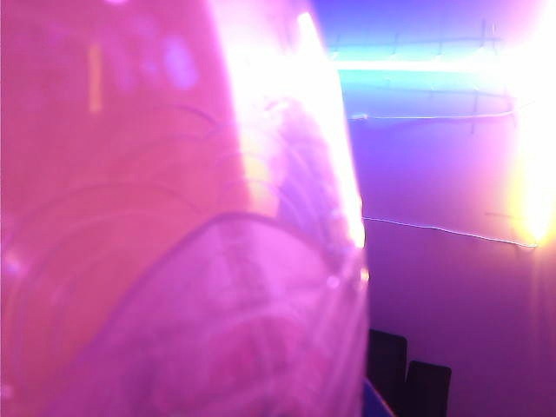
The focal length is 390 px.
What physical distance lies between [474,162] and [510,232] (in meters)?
0.305

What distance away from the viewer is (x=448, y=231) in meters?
1.600

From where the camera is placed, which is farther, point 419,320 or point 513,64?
point 419,320

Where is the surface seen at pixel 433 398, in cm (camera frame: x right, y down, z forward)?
(54.8, 69.8, 145.1)

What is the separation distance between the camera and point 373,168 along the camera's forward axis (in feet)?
5.439

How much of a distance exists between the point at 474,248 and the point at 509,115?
0.521m

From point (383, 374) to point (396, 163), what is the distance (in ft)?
2.698

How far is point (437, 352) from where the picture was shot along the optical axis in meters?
1.644

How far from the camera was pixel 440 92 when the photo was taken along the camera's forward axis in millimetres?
1546

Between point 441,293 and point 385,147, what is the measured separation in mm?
643

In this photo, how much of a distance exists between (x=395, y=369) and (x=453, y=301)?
0.380m

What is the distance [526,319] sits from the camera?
1535mm

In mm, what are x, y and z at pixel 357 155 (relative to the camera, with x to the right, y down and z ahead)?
(315, -221, 1669)

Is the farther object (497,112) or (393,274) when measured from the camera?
(393,274)

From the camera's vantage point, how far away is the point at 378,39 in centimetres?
157.4

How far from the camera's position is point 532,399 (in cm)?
152.0

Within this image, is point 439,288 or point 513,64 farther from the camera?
point 439,288

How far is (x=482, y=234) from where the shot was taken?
1.567 m

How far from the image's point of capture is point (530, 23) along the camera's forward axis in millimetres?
1424

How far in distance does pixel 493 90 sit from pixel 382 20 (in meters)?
0.501

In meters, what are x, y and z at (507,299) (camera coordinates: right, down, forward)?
(0.879, 0.360, 1.554)
